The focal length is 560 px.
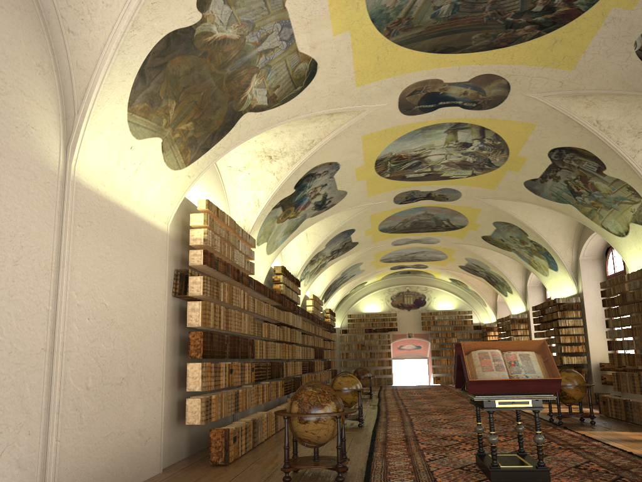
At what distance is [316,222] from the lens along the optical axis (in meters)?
18.8

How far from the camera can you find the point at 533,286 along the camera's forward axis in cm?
2850

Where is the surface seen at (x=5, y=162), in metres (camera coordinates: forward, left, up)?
(5.79, 3.29, 0.94)

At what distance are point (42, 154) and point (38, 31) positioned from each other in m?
1.44

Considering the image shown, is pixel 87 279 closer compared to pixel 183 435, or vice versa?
pixel 87 279

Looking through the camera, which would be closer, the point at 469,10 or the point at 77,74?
the point at 77,74

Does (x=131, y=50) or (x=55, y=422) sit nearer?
(x=55, y=422)

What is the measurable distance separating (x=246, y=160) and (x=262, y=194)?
1.06m

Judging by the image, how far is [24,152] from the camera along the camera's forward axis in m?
6.11

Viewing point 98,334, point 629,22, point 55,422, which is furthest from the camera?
point 629,22

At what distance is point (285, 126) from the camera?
1243 cm

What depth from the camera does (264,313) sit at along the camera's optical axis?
1497cm

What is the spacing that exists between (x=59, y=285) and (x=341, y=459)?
179 inches

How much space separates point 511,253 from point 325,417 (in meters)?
18.9

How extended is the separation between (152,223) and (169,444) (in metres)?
3.89

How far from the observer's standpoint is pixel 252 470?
9.15 metres

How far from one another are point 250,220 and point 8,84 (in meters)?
8.70

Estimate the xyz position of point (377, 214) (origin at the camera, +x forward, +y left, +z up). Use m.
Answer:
(21.59, -2.18, 1.47)

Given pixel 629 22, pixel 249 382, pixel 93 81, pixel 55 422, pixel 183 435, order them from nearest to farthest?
pixel 55 422, pixel 93 81, pixel 629 22, pixel 183 435, pixel 249 382

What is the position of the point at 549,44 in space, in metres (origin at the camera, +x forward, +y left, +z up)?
(10.24, -4.21, 3.81)

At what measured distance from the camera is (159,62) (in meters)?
7.48

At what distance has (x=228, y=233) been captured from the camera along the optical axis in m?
11.8

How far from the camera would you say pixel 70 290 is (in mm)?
6731
